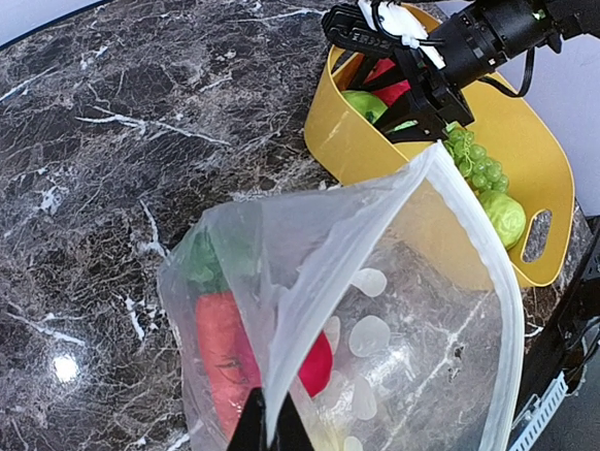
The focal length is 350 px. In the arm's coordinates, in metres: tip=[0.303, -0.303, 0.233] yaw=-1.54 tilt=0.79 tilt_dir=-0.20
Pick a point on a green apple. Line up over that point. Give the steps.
Green apple: pixel (365, 102)
Spot straight below the gripper: (214, 355)
Gap right in the picture ~ 0.135 m
Gap up in the picture ~ 0.230 m
Picture right, in the arm's axes = (cos(yaw), sin(yaw)) = (cos(-1.54), sin(-1.54)) = (0.031, -1.000)
Picture up, in the arm's axes = (-sin(yaw), cos(yaw)) = (1.000, 0.031)
Move = gap right * picture right + gap up * picture up = 0.135 * (0.031, -1.000) + 0.230 * (1.000, 0.031) = (0.234, -0.128) m
Goal = tip + move = (0.303, -0.303) + (0.234, -0.128) = (0.537, -0.431) m
Length of the move = sqrt(0.234**2 + (-0.128)**2) = 0.267 m
Lined up before moving (within 0.02 m)? 0.267 >= 0.02, so no
